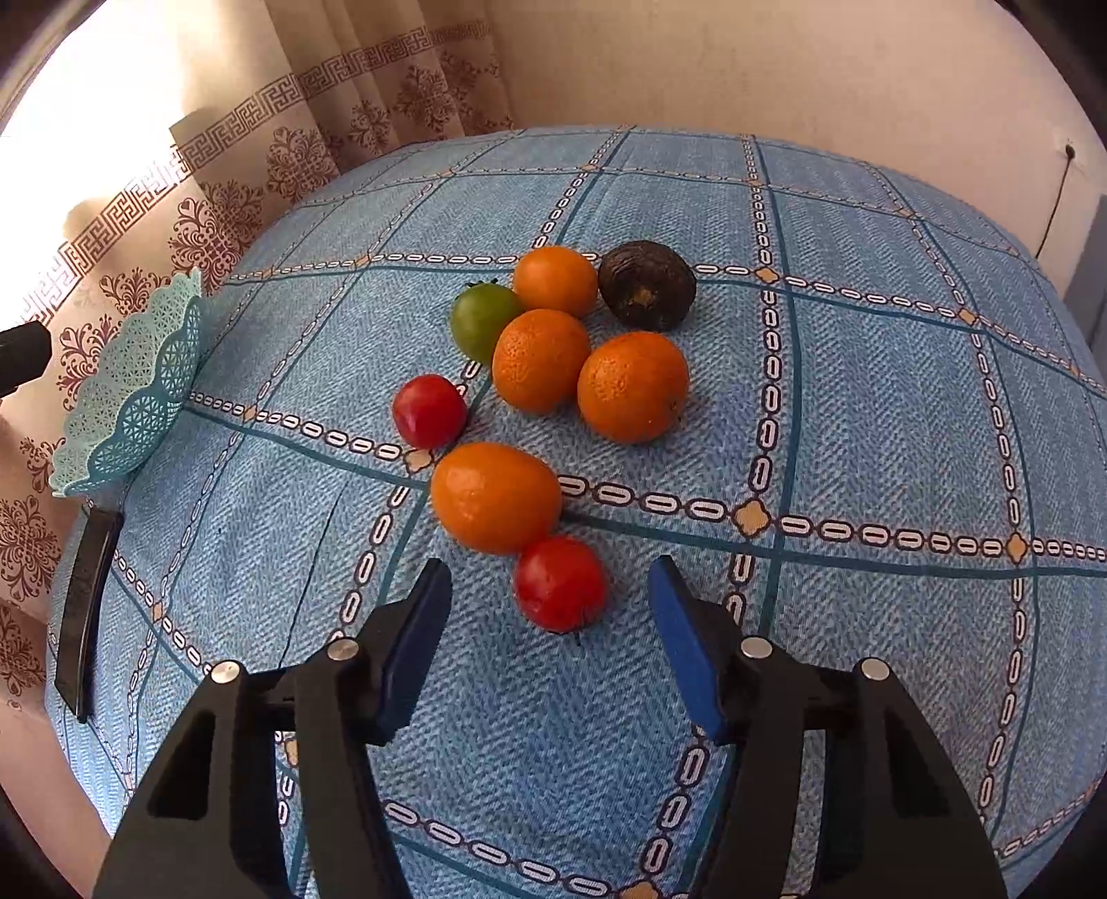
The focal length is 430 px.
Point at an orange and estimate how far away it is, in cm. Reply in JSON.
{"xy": [632, 388], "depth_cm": 12.6}
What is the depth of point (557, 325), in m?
0.143
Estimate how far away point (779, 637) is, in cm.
10.7
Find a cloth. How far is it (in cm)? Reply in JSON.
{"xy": [882, 472], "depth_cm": 12.2}
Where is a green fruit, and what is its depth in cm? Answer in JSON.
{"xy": [482, 310], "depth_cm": 16.2}
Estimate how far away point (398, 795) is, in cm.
9.9
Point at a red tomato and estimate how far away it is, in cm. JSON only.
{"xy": [559, 575], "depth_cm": 11.2}
